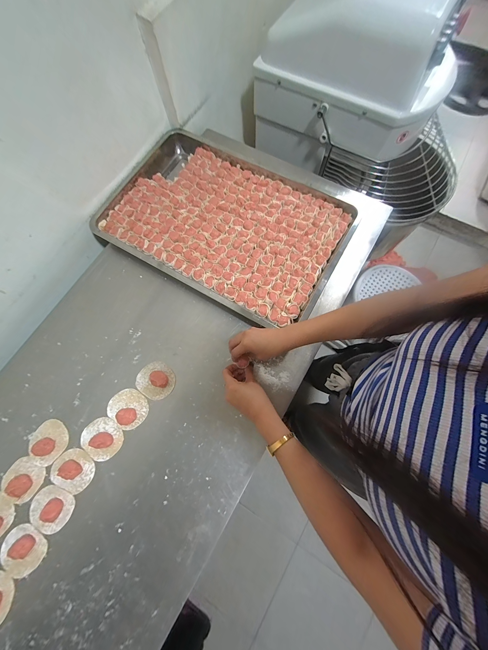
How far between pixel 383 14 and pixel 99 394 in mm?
1027

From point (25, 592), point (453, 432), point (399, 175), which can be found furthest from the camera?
point (399, 175)

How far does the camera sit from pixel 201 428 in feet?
1.600

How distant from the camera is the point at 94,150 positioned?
1.785 ft

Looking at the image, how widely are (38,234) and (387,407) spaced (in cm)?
70.5

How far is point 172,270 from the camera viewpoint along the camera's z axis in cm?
53.9

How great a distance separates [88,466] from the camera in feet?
1.559

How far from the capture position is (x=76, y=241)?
22.76 inches

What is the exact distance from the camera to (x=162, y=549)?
437mm

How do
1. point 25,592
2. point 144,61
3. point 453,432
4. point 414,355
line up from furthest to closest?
1. point 144,61
2. point 25,592
3. point 414,355
4. point 453,432

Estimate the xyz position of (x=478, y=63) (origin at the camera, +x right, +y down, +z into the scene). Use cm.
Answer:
(158.2, -176.6, 155.4)

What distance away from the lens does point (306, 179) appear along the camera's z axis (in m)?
0.618

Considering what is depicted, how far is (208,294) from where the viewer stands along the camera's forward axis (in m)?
0.521

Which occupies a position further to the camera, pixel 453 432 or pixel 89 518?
pixel 89 518

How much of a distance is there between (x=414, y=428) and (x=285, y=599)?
4.677 ft

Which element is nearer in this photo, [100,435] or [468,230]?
[100,435]

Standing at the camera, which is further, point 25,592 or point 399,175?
point 399,175

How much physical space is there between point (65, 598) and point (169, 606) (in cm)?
18.9

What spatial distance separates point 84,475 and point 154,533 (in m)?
0.182

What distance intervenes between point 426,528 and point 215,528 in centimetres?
42.4

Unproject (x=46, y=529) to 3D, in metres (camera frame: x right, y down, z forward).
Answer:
(-0.382, 0.396, 0.445)

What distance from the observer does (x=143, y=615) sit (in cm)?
40.6

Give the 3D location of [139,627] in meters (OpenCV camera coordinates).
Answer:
(-0.183, 0.528, 0.403)
